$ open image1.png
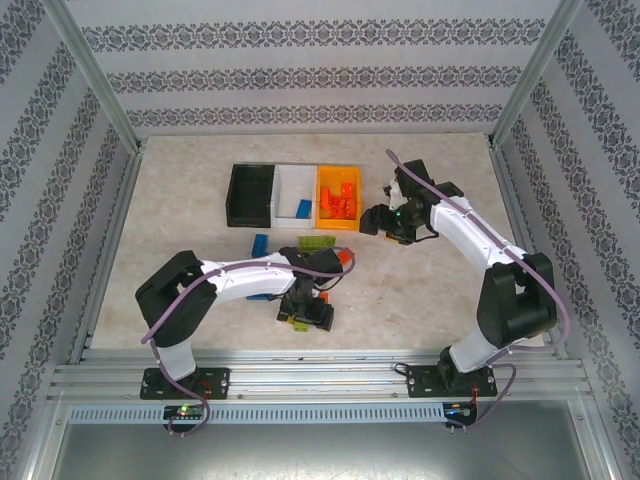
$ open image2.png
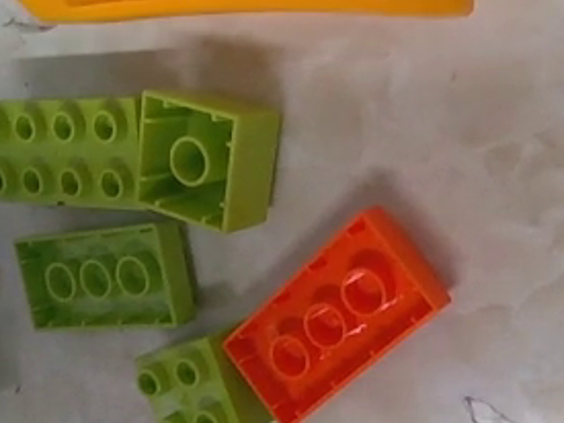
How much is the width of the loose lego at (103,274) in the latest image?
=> 3 centimetres.
